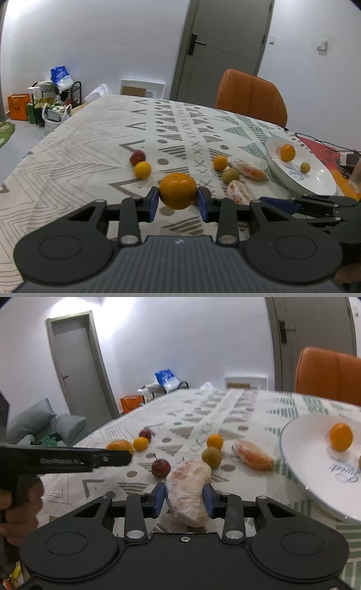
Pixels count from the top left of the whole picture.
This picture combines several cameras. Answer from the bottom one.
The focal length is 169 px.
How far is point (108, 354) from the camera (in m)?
2.24
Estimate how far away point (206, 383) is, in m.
1.65
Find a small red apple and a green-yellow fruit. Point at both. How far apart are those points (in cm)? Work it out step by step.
Small red apple: pixel (161, 468), depth ~ 21.0 cm
Green-yellow fruit: pixel (211, 458), depth ~ 21.0 cm
Offset across the image ~ 6.5 cm
Depth offset = 21.0 - 21.0 = 0.0 cm
Distance = sqrt(offset across the image**2 + depth offset**2) = sqrt(6.5**2 + 0.0**2) = 6.5 cm
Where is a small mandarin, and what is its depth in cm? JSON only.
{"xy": [215, 442], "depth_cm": 23.5}
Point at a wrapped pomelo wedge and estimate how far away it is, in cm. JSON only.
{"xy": [188, 489], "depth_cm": 12.2}
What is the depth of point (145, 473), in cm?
23.0
